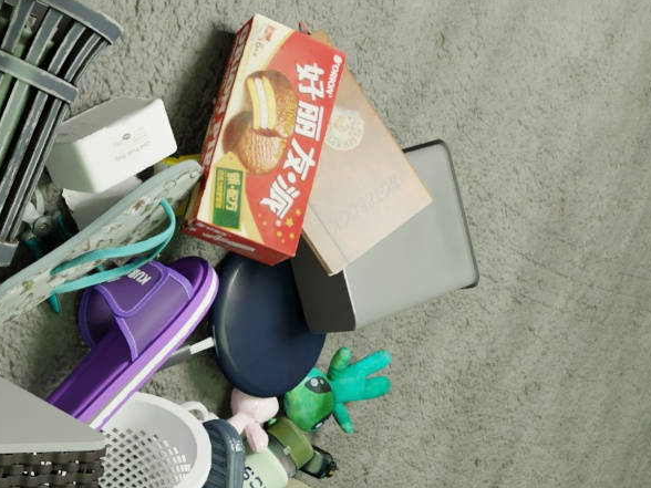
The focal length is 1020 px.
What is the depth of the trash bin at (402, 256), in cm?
124.0
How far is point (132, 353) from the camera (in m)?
0.99
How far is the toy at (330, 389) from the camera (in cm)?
133.7
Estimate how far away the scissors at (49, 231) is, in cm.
102.0
